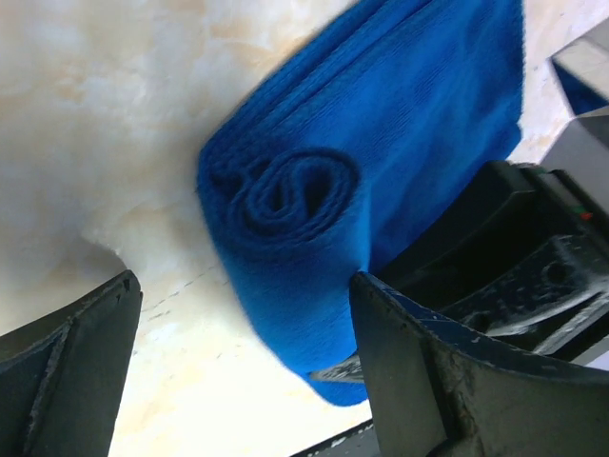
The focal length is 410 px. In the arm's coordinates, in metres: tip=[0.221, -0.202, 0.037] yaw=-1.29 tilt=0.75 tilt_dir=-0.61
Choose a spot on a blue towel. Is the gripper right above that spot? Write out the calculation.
Blue towel: at (362, 137)
Going straight down, the gripper lands at: (204, 253)
Gap right in the image ~ 0.073 m
Gap up in the image ~ 0.041 m
Image right, in the arm's axes = (cos(yaw), sin(yaw)) = (cos(-1.29), sin(-1.29)) = (0.277, -0.961)
Image up, in the arm's axes = (-sin(yaw), cos(yaw)) = (0.961, 0.277)
Move = gap right * image right + gap up * image up = 0.073 * (0.277, -0.961) + 0.041 * (0.961, 0.277) = (0.060, -0.059) m
Target = tip + move = (0.221, -0.202) + (0.060, -0.059) = (0.281, -0.261) m
Distance to move = sqrt(0.060**2 + (-0.059)**2) = 0.084 m
Lined up (within 0.02 m)? 0.084 >= 0.02, so no
